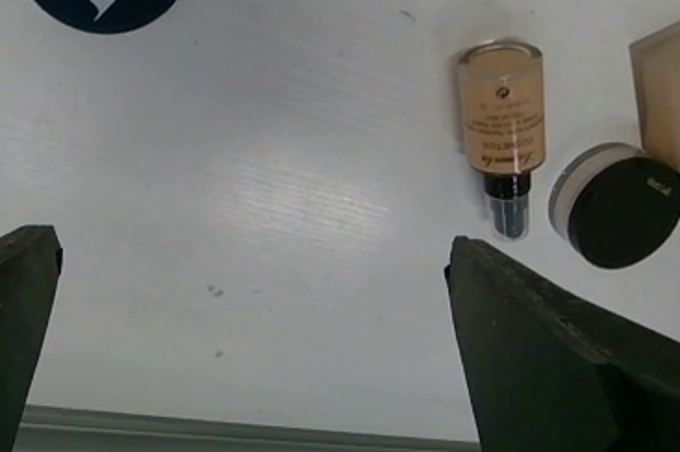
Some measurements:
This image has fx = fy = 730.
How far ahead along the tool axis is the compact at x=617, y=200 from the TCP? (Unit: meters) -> 0.137 m.
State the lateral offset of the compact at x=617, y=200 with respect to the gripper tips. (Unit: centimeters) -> Right: 17.5 cm.
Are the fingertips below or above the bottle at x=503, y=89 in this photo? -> Below.
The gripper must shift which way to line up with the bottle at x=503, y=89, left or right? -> Right.
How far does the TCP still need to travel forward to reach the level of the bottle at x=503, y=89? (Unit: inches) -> 5.6 in.
